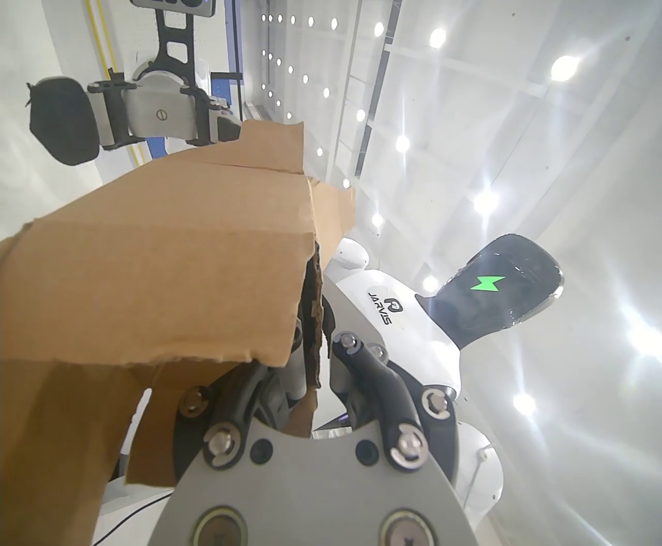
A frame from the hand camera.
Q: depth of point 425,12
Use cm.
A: 346.3 centimetres.
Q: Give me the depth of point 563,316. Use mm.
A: 2548 millimetres.
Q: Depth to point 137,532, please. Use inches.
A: 16.8 inches.
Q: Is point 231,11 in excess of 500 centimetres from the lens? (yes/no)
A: No.
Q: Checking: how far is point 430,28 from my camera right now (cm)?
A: 347.1 centimetres.
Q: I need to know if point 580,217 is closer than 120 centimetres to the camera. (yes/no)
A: No.
